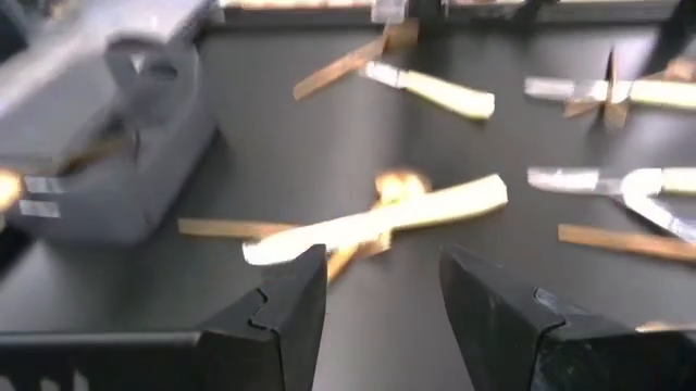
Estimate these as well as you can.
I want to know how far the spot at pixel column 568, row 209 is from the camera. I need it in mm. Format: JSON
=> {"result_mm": 291}
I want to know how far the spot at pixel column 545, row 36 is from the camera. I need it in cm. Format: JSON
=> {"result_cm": 49.3}
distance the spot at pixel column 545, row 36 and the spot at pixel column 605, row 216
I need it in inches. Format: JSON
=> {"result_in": 13.0}
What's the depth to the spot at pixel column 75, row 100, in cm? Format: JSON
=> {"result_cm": 36.1}
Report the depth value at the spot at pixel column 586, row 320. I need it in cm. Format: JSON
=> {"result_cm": 6.1}
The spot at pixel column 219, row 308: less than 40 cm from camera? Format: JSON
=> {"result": true}
